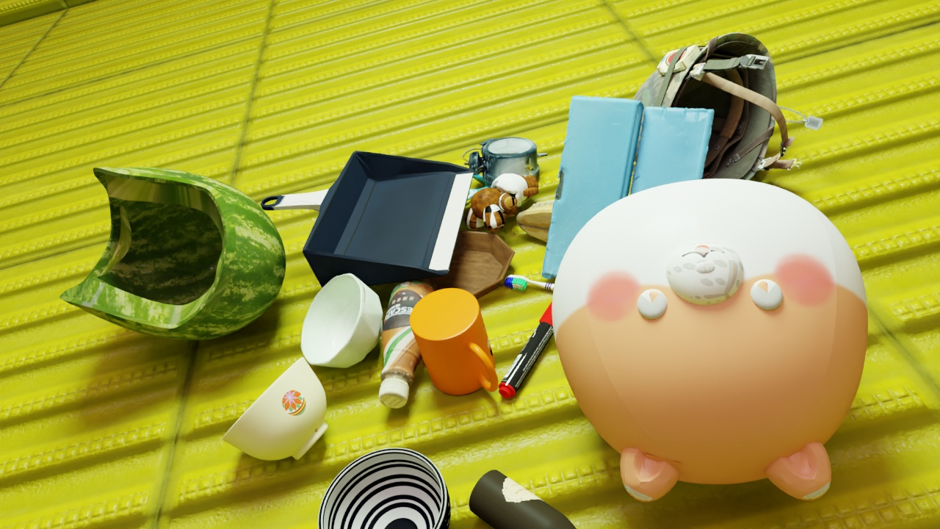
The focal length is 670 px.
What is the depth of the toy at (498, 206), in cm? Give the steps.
Endpoints: (473, 229), (529, 175)
True size ≈ 11.1 cm
Apparent size = √((529 − 473)² + (229 − 175)²) = 78 px
Depth = focal length × true size / apparent size = 670 × 11.1 / 78 = 95.3 cm
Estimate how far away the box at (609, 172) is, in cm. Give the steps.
Endpoints: (581, 95), (550, 278)
True size ≈ 22.6 cm
Apparent size = √((581 − 550)² + (278 − 95)²) = 186 px
Depth = focal length × true size / apparent size = 670 × 22.6 / 186 = 81.4 cm
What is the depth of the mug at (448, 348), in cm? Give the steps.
Endpoints: (437, 289), (467, 394)
True size ≈ 12.0 cm
Apparent size = √((467 − 437)² + (394 − 289)²) = 109 px
Depth = focal length × true size / apparent size = 670 × 12.0 / 109 = 73.8 cm
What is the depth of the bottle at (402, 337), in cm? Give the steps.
Endpoints: (412, 281), (388, 408)
True size ≈ 15.3 cm
Apparent size = √((412 − 388)² + (408 − 281)²) = 129 px
Depth = focal length × true size / apparent size = 670 × 15.3 / 129 = 79.5 cm
